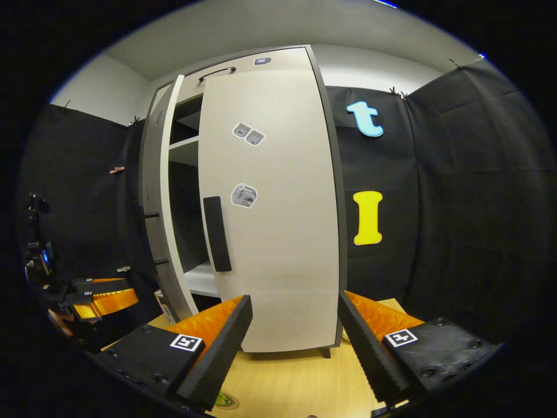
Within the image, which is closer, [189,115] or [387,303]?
[189,115]

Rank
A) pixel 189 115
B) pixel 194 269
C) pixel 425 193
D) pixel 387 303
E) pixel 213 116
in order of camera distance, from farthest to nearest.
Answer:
pixel 425 193, pixel 387 303, pixel 194 269, pixel 189 115, pixel 213 116

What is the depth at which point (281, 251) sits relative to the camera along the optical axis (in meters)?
0.340

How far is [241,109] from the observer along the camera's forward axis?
331 millimetres

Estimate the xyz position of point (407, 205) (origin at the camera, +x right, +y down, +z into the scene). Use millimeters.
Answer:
(790, -28, 940)

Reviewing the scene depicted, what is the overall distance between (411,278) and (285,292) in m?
1.112

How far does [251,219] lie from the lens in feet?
1.107

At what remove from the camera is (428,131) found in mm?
764

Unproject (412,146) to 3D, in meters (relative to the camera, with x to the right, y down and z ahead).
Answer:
(0.870, -0.480, 0.916)

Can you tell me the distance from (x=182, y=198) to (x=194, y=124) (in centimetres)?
33.4

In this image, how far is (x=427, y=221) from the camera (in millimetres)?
845

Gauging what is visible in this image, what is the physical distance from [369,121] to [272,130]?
98.0 cm

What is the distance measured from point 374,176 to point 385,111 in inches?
22.31

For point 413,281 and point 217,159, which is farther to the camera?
point 413,281

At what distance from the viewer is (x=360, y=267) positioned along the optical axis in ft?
3.332

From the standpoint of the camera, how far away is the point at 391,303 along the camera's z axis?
0.726 meters

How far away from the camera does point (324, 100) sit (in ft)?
1.085

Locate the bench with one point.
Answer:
[293, 384]
